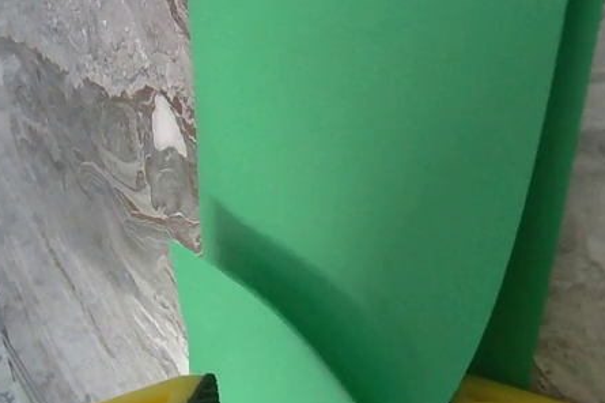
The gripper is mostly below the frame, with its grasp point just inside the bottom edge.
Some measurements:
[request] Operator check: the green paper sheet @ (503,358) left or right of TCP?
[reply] The side of the gripper that the green paper sheet @ (503,358) is on is the right.
